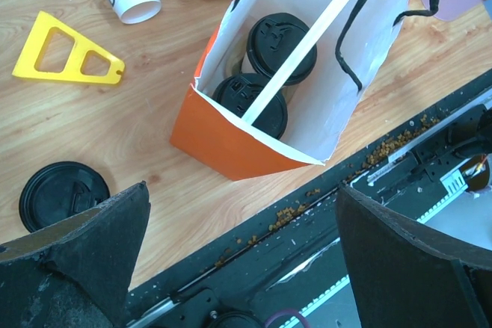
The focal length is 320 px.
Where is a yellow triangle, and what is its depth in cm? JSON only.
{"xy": [48, 25], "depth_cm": 42.4}
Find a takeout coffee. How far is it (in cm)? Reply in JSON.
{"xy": [240, 88], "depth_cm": 34.6}
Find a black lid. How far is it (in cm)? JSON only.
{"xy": [66, 187], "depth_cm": 37.5}
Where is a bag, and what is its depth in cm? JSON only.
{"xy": [319, 118], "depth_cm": 30.3}
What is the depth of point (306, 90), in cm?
41.5
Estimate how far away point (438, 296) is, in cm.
7.1
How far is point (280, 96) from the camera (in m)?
0.365
